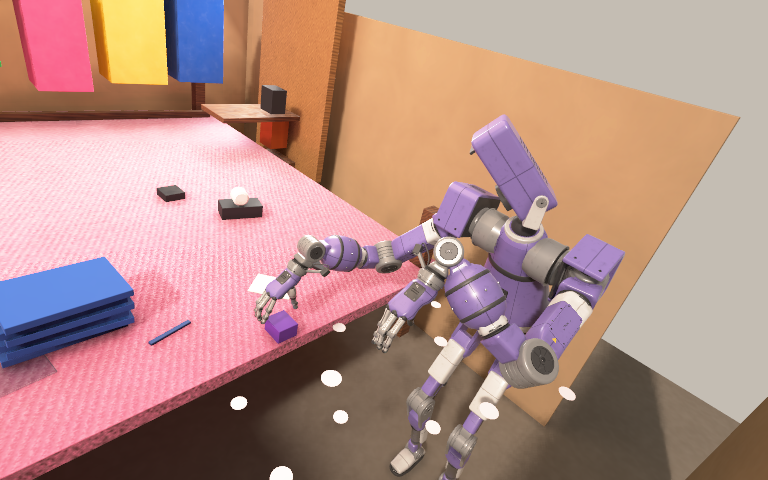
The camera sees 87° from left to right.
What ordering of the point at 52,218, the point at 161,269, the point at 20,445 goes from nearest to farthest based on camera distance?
the point at 20,445, the point at 161,269, the point at 52,218

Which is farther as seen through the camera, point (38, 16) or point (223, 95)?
point (223, 95)

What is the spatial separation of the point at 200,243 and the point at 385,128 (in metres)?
1.296

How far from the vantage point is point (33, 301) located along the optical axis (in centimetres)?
103.8

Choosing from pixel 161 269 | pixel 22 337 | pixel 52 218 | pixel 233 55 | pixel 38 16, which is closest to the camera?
pixel 22 337

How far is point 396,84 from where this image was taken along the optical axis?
7.583 ft

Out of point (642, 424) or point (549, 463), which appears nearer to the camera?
point (549, 463)

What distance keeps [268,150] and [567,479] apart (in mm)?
2651

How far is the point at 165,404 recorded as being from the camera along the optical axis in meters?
1.034

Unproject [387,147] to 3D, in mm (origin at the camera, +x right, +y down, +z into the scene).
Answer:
(21, -561, 2468)

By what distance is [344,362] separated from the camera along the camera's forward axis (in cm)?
226.0

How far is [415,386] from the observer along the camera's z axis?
2217mm

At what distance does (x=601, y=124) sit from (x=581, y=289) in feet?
3.217

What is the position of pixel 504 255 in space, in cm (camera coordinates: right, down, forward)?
(33.7, 4.3, 113.6)

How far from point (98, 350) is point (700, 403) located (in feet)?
10.579

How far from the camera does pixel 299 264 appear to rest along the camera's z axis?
1.209m

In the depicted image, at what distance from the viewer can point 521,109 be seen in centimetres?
185.4

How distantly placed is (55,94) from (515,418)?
3358mm

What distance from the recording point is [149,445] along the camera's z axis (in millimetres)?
1667

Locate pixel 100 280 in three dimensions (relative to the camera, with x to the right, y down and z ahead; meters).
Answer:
(-0.806, 0.115, 1.156)

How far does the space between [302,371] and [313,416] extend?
275 mm

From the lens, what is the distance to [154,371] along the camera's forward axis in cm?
109.2

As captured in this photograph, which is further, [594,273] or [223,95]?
[223,95]
